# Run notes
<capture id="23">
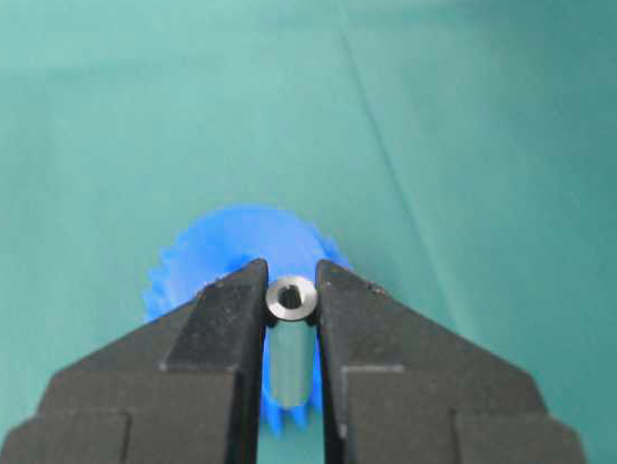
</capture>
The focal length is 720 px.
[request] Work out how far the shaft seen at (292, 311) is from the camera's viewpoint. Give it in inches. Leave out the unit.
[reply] 5.4
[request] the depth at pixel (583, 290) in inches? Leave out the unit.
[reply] 11.9
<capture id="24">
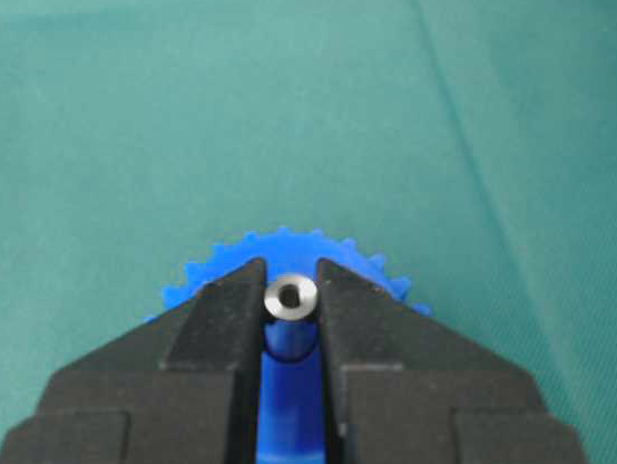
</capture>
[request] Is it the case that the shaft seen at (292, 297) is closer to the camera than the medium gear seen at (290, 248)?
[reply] yes
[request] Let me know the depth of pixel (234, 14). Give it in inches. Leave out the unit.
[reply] 11.5
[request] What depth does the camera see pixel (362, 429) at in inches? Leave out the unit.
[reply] 3.3
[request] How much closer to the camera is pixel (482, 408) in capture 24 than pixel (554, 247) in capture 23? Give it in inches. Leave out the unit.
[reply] 9.0
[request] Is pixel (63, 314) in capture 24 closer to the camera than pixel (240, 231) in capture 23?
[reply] yes
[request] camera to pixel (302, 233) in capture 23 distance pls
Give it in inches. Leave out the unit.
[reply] 10.4
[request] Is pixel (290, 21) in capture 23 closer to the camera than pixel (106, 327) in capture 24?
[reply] no
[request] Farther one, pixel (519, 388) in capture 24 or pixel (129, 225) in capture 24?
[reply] pixel (129, 225) in capture 24
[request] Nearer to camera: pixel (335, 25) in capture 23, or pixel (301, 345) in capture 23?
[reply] pixel (301, 345) in capture 23
